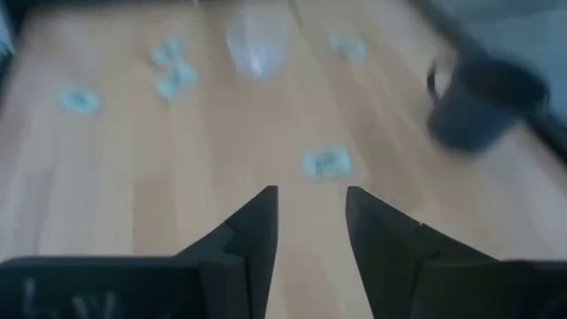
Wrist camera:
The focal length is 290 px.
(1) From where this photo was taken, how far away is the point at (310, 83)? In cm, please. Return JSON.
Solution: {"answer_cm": 44.0}
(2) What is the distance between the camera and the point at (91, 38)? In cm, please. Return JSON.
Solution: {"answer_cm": 49.0}
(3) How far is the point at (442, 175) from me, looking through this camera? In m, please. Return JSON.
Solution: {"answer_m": 0.356}
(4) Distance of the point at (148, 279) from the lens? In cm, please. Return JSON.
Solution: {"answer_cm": 3.5}
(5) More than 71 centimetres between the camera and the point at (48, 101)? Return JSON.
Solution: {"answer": false}
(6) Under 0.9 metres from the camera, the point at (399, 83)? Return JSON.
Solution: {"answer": true}
